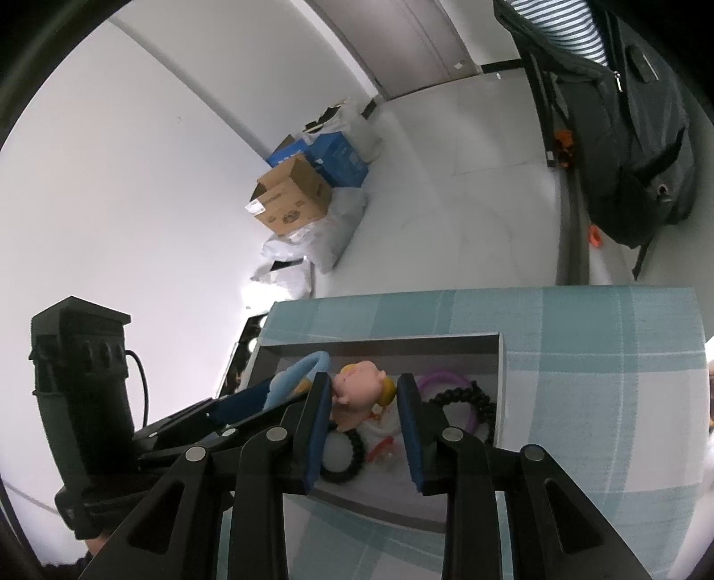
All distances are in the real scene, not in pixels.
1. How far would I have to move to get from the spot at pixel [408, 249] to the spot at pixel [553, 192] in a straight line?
524 mm
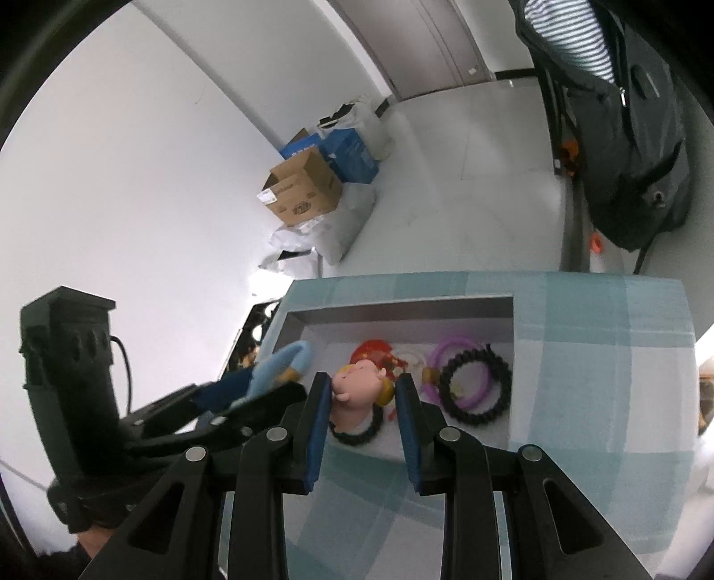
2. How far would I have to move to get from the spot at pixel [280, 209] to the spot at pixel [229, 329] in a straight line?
526 mm
